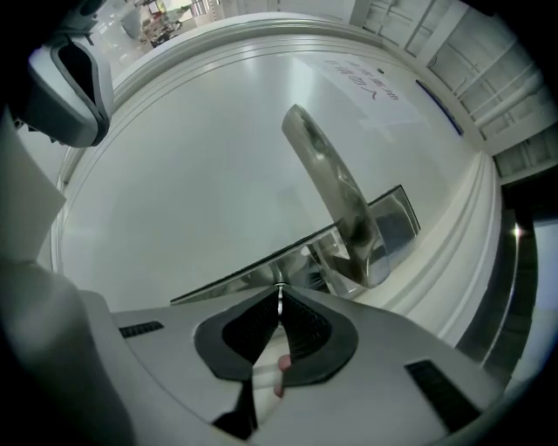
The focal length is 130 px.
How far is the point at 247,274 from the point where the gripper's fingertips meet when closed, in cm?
2.9

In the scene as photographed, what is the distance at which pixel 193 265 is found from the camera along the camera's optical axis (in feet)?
0.406

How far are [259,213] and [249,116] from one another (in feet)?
0.461

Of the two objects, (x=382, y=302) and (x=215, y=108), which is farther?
(x=215, y=108)

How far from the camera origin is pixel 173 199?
0.133 m

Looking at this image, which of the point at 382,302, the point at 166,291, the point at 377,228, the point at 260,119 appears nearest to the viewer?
the point at 377,228

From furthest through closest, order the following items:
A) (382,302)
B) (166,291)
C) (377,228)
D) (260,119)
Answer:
1. (260,119)
2. (166,291)
3. (382,302)
4. (377,228)

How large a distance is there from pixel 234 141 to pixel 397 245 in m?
0.232

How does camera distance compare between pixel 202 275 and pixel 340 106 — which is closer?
pixel 202 275

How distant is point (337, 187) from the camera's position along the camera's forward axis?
6.9 cm

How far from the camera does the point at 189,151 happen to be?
14.3 cm

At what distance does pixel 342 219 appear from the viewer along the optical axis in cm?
7.2

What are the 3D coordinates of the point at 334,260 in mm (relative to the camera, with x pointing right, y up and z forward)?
(47, -34, 110)

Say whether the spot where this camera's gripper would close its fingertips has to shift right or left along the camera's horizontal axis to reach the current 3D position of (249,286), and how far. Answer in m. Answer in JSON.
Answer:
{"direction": "left", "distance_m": 0.023}

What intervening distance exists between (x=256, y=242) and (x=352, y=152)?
15.8 cm

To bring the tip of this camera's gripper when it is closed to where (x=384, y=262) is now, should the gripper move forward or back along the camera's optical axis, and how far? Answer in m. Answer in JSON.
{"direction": "back", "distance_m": 0.042}

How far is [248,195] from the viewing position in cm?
13.5

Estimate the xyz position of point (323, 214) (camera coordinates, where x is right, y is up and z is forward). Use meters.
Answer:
(0.043, 0.008, 0.133)

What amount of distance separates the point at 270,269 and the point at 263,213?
5.5cm

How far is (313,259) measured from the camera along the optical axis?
0.118 meters

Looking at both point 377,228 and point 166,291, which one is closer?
point 377,228

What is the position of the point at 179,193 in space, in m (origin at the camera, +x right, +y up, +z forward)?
(-0.124, 0.035, 0.134)

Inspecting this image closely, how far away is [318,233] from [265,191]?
70 millimetres

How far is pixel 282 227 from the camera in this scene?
131 mm

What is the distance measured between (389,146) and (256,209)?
0.211 metres

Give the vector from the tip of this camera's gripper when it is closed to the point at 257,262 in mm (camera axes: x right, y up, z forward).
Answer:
(-16, 13, 19)

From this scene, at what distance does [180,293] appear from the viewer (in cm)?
11.8
